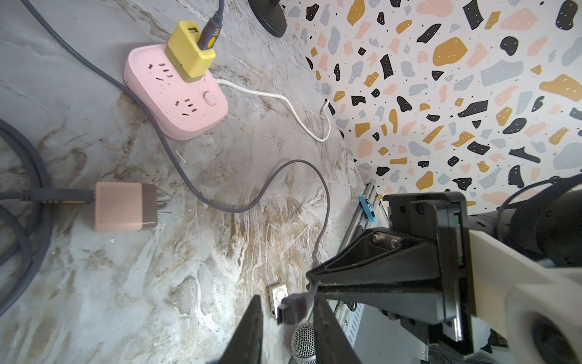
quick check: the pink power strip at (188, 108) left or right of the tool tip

left

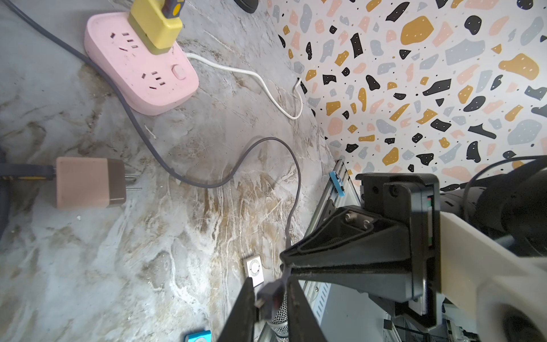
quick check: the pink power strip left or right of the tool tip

left

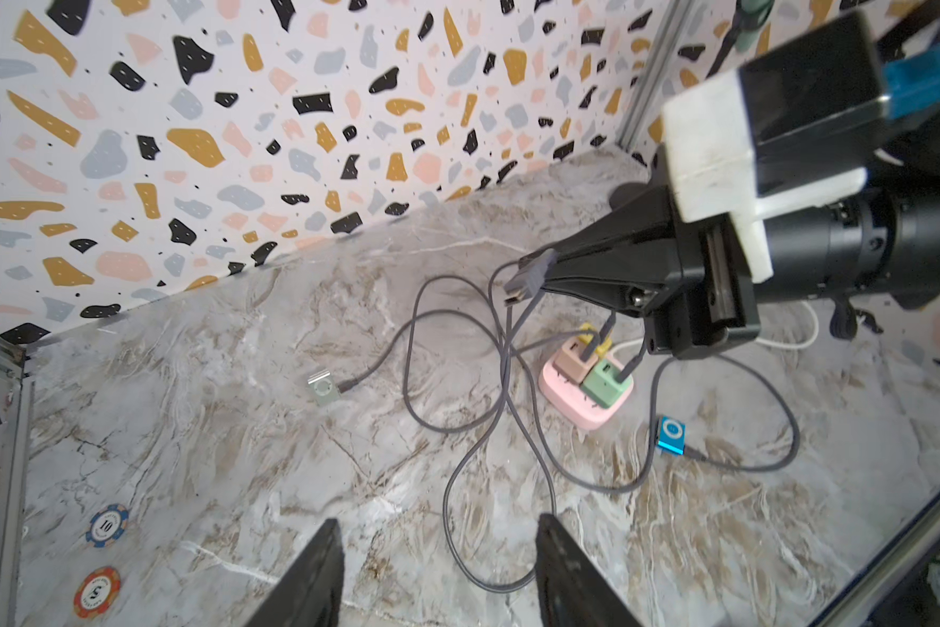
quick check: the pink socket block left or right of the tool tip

right

